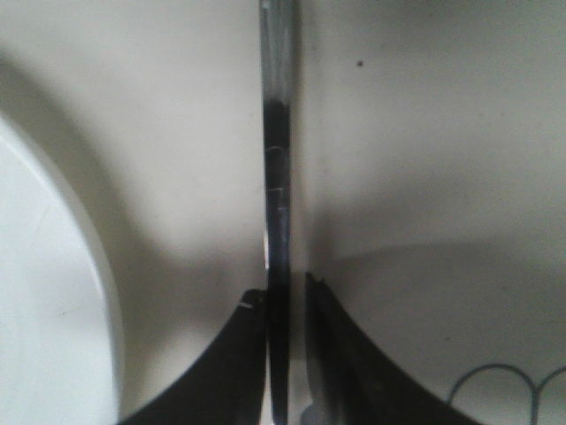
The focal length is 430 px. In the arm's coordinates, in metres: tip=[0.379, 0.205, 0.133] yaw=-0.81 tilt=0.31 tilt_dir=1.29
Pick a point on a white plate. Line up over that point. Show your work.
White plate: at (59, 318)
Going straight down, the gripper lands at: (295, 312)
Gap right in the picture ~ -0.069 m
Gap up in the picture ~ -0.001 m
Picture right, in the arm's axes = (cos(yaw), sin(yaw)) = (cos(-0.81), sin(-0.81)) = (0.689, -0.724)
Picture up, in the arm's axes = (-sin(yaw), cos(yaw)) = (0.724, 0.689)
Move = gap right * picture right + gap up * picture up = -0.069 * (0.689, -0.724) + (-0.001) * (0.724, 0.689) = (-0.048, 0.049) m
New position = tip + move = (0.379, 0.205) + (-0.048, 0.049) = (0.331, 0.254) m
Length of the move = sqrt((-0.048)**2 + 0.049**2) = 0.069 m
Lined up before moving (within 0.02 m)? 0.069 >= 0.02, so no
